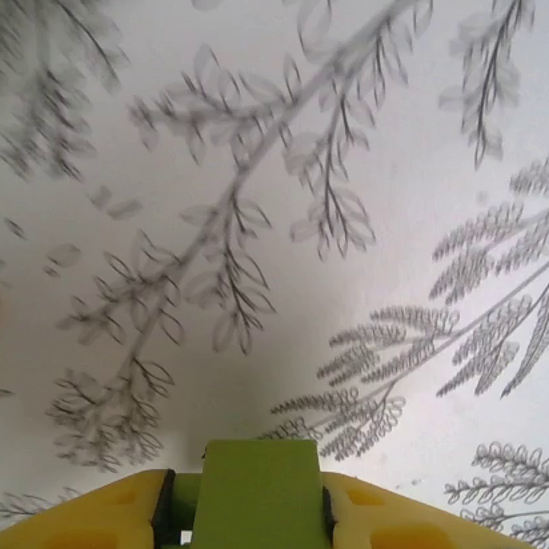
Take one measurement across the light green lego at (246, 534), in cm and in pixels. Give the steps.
True span ≈ 2.0 cm
Edges: (193, 534), (328, 534)
Span in the image = 328 - 193 = 135 px
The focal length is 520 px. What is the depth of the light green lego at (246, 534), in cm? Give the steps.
Distance from the camera = focal length · true span / span in the image = 520 · 2.0 / 135 = 7.7 cm
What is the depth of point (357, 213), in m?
0.095
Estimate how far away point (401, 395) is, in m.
0.107
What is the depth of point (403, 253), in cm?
9.7
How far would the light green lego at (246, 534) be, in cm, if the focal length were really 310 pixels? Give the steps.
Distance from the camera = focal length · true span / span in the image = 310 · 2.0 / 135 = 4.6 cm
